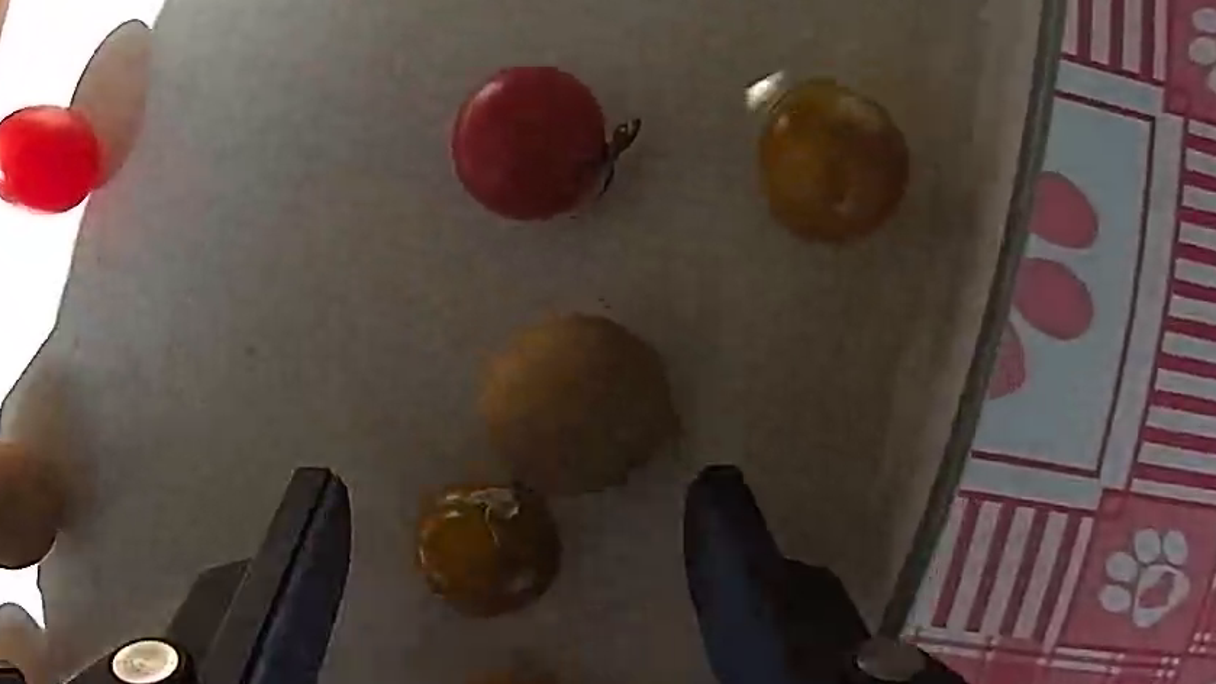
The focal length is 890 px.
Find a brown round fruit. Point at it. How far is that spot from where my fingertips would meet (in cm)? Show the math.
Where the fingertips would meet: at (520, 512), depth ≈ 12.9 cm
Brown round fruit: at (579, 393), depth ≈ 12.1 cm
Ahead = object depth − fingertip depth = 12.1 − 12.9 = -0.8 cm
Right of the fingertips ≈ 0.8 cm
Down from the fingertips ≈ -1.9 cm
Straight-line distance = √(ahead² + right² + down²) = √((-0.8)² + 0.8² + (-1.9)²) = 2.2 cm
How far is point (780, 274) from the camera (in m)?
0.13
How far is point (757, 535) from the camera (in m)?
0.10
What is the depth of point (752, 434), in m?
0.13
